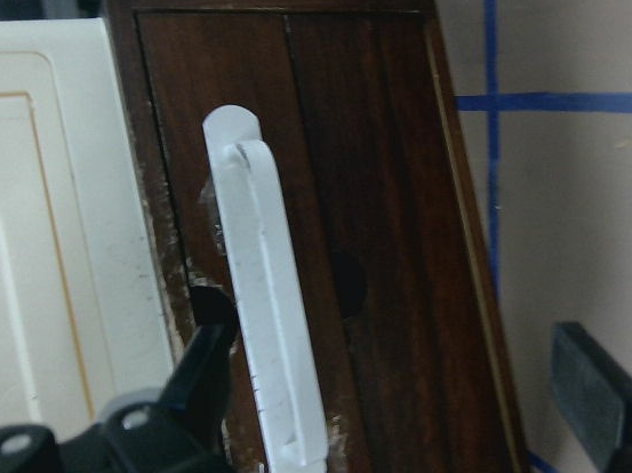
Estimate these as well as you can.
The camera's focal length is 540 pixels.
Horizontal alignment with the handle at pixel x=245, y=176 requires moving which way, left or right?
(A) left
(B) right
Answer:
(A) left
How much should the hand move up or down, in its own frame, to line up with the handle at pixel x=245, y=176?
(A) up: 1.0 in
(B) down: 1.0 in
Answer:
(A) up: 1.0 in
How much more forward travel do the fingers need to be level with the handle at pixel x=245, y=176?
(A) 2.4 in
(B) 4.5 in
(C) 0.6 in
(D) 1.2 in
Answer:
(B) 4.5 in
